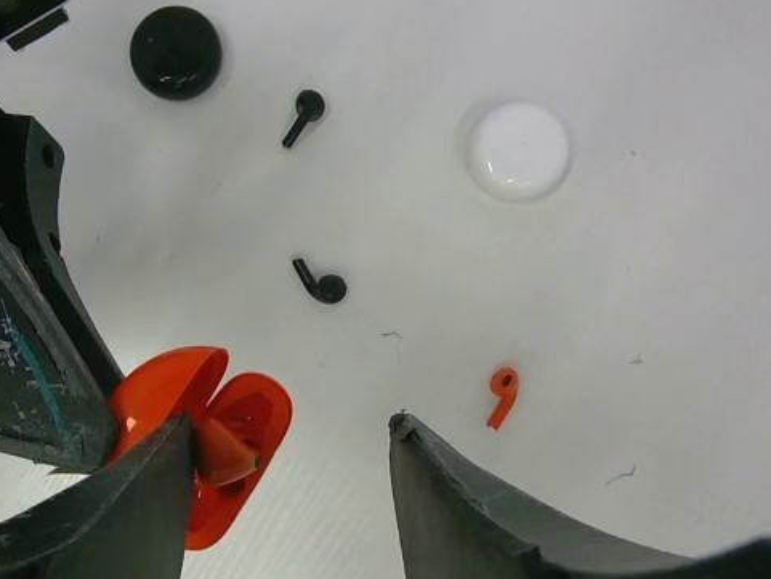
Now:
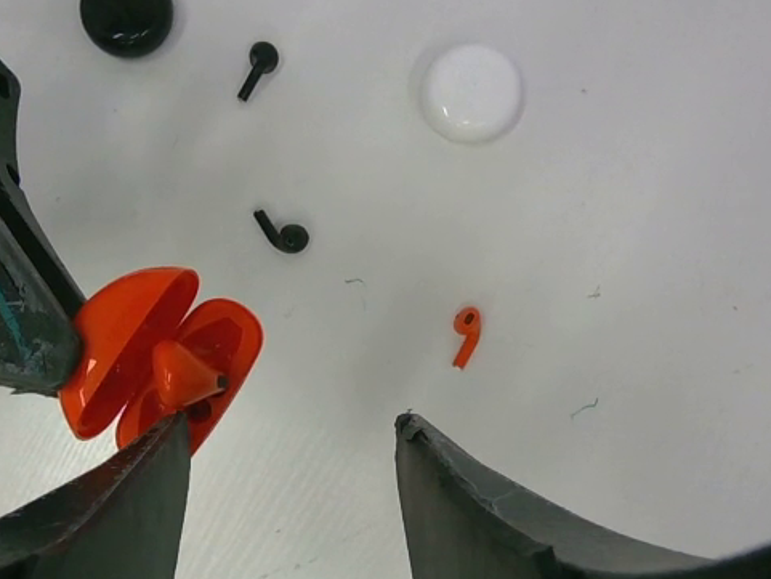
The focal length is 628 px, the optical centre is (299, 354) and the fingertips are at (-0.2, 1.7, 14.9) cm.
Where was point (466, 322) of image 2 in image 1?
[503, 384]
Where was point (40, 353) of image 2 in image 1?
[79, 437]
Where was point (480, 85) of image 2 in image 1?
[527, 145]
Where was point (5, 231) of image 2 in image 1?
[49, 312]
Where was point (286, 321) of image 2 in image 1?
[319, 371]
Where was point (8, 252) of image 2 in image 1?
[52, 334]
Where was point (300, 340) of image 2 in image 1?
[332, 391]
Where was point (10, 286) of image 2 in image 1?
[52, 368]
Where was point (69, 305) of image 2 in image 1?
[108, 384]
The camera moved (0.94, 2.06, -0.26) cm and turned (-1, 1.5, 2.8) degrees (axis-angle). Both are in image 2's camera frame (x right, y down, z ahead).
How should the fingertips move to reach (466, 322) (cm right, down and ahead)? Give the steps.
Same point in image 1: (503, 384)
Lens distortion: small
With the camera's turn undone = (503, 384) rotated by (1, -1.5, -2.8) degrees = (486, 363)
Disparity in y = 363 - 322 = 41 px
Pixels from centre = 363 - 354 = 9 px
Depth = (focal length * move down - pixels from centre * move ahead) / disparity = (628 * 2.06 - 9 * (-0.26)) / 41 = (1293.68 - (-2.34)) / 41 = 1296.02 / 41 = 31.6 cm
Right of the camera = (x - centre x) * depth / focal length = (466 - 299) * 31.6 / 628 = 8.4 cm
Down from the camera = (y - centre y) * depth / focal length = (322 - 354) * 31.6 / 628 = -1.6 cm
From the fingertips = (right, down, depth) - fingertips = (8.4, -1.6, 31.6) - (-0.2, 1.7, 14.9) = (8.6, -3.3, 16.7) cm
Is that point where the fingertips would close? no
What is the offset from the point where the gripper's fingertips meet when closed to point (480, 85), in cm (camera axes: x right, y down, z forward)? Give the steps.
Same point in image 1: (527, 145)
Lens distortion: small
With the camera's turn undone = (527, 145) rotated by (1, -1.5, -2.8) degrees = (499, 124)
Disparity in y = 124 - 85 = 39 px
Pixels from centre = 124 - 354 = -230 px
Depth = (focal length * move down - pixels from centre * move ahead) / disparity = (628 * 2.06 - (-230) * (-0.26)) / 39 = (1293.68 - 59.8) / 39 = 1233.88 / 39 = 31.6 cm
Right of the camera = (x - centre x) * depth / focal length = (480 - 299) * 31.6 / 628 = 9.1 cm
Down from the camera = (y - centre y) * depth / focal length = (85 - 354) * 31.6 / 628 = -13.5 cm
From the fingertips = (right, down, depth) - fingertips = (9.1, -13.5, 31.6) - (-0.2, 1.7, 14.9) = (9.3, -15.2, 16.7) cm
Is that point where the fingertips would close? no
